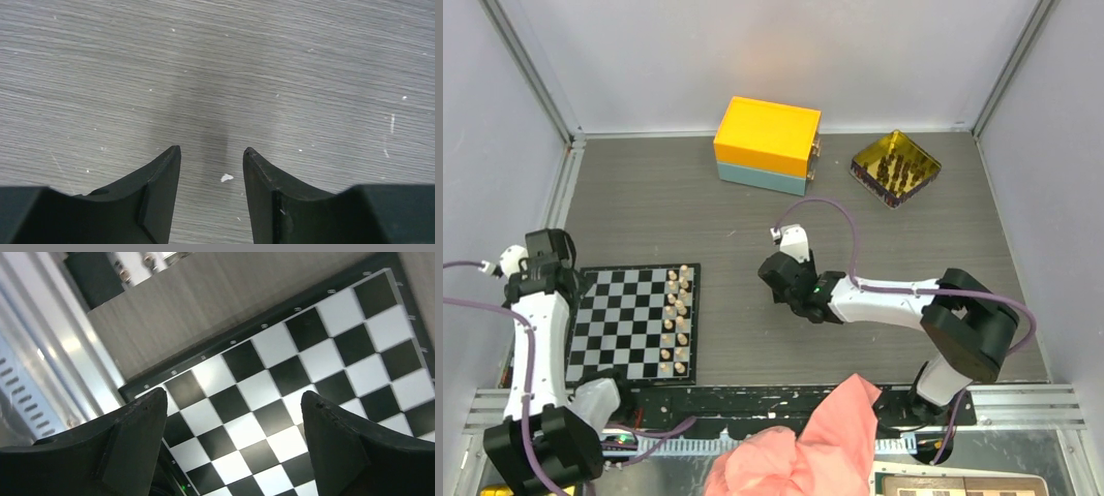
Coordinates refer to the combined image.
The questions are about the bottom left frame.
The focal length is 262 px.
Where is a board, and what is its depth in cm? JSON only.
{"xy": [338, 356], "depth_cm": 23.3}
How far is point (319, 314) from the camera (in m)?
0.225
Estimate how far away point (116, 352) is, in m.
0.262
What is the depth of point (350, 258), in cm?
22.8
